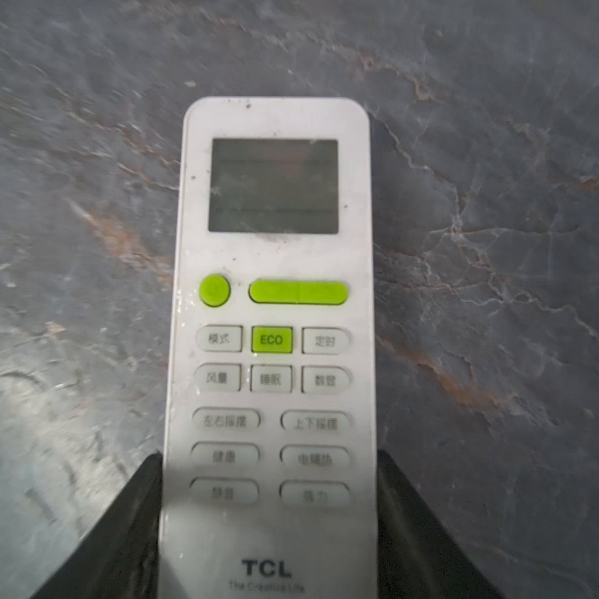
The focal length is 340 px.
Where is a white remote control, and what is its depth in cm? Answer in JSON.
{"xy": [267, 518], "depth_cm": 8.3}
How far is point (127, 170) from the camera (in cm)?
13.4
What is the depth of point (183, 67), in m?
0.138
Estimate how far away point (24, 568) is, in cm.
11.7
